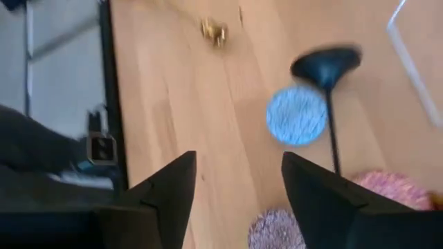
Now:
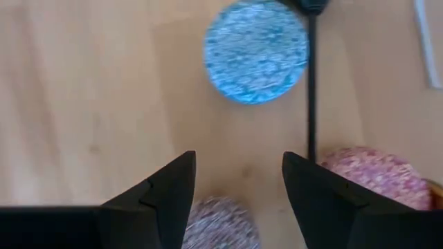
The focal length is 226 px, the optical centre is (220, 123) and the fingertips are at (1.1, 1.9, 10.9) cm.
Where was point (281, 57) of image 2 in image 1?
[310, 117]
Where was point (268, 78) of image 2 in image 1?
[304, 129]
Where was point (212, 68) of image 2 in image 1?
[271, 125]
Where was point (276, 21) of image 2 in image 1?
[305, 97]
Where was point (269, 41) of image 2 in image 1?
[302, 108]
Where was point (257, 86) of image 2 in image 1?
[297, 134]
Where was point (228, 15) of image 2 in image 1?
[277, 97]
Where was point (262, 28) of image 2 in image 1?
[297, 102]
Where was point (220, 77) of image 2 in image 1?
[276, 130]
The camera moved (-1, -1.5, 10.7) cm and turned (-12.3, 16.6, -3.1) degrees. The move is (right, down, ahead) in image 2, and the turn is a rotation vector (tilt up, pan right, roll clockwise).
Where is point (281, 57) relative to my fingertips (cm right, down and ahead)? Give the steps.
Match in image 1: (310, 117)
Lens distortion: small
Without the rotation = (310, 117) rotated by (12.3, -16.6, 3.1) degrees = (243, 72)
Parallax in x = 243 − 281 = -38 px
Pixels from centre = 243 − 220 = 23 px
Depth = (focal length × move right − pixels from centre × move ahead) ÷ parallax = (226 × (-1) − 23 × 10.7) ÷ (-38) = (-226 − 246.1) ÷ (-38) = -472.1 ÷ (-38) = 12.4 cm
Right of the camera = (x − centre x) × depth ÷ focal length = (281 − 220) × 12.4 ÷ 226 = 3.3 cm
Down from the camera = (y − centre y) × depth ÷ focal length = (57 − 123) × 12.4 ÷ 226 = -3.6 cm
From the fingertips = (right, down, depth) − fingertips = (3.3, -3.6, 12.4) − (1.1, 1.9, 10.9) = (2.2, -5.5, 1.5) cm
Between the fingers? no
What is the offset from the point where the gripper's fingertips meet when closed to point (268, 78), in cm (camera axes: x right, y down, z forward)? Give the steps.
Match in image 1: (304, 129)
Lens distortion: small
Without the rotation = (304, 129) rotated by (12.3, -16.6, 3.1) degrees = (236, 83)
Parallax in x = 236 − 268 = -32 px
Pixels from centre = 236 − 220 = 16 px
Depth = (focal length × move right − pixels from centre × move ahead) ÷ parallax = (226 × (-1) − 16 × 10.7) ÷ (-32) = (-226 − 171.2) ÷ (-32) = -397.2 ÷ (-32) = 12.4 cm
Right of the camera = (x − centre x) × depth ÷ focal length = (268 − 220) × 12.4 ÷ 226 = 2.6 cm
Down from the camera = (y − centre y) × depth ÷ focal length = (78 − 123) × 12.4 ÷ 226 = -2.5 cm
From the fingertips = (right, down, depth) − fingertips = (2.6, -2.5, 12.4) − (1.1, 1.9, 10.9) = (1.5, -4.4, 1.5) cm
Between the fingers? no
